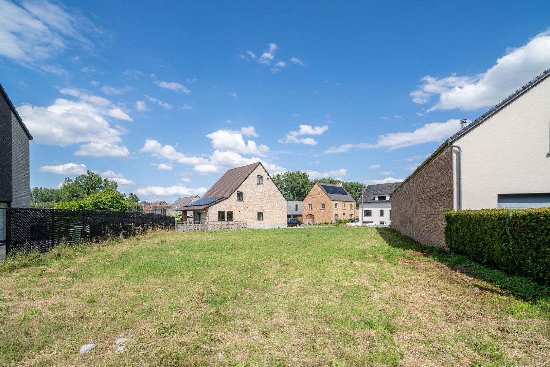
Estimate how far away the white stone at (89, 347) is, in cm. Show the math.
Edge pixels: (79, 350), (96, 345)
True size ≈ 24.1 cm
Apparent size = √((96 - 79)² + (350 - 345)²) = 18 px
Focal length ≈ 260 px
Depth = focal length · true size / apparent size = 260 · 24.1 / 18 = 348.1 cm
